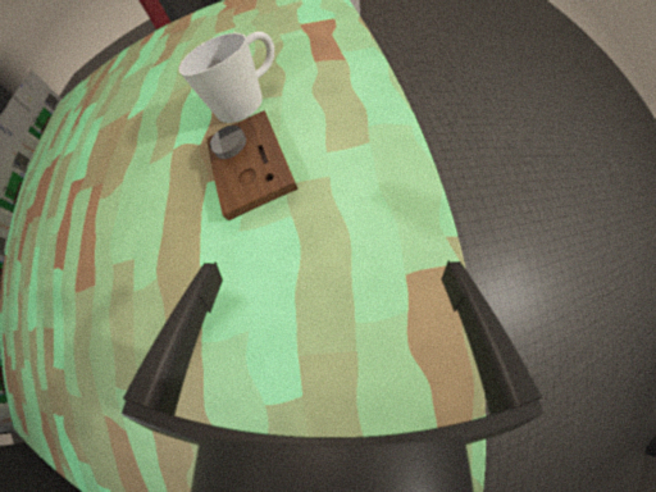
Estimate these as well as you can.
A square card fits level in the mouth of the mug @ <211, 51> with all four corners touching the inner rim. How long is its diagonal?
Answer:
7.3 centimetres.
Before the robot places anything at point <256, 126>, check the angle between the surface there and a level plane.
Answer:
0°.
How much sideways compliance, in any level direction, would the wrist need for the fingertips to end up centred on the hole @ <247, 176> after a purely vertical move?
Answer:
13.2 centimetres.
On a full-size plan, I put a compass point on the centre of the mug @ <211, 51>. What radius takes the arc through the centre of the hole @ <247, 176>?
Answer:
12.4 centimetres.
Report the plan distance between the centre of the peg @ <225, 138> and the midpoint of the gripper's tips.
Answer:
18.1 centimetres.
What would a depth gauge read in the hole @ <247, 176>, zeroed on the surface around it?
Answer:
0.3 centimetres.
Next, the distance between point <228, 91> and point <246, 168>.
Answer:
8.7 centimetres.
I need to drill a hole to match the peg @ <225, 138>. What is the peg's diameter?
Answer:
3.6 centimetres.
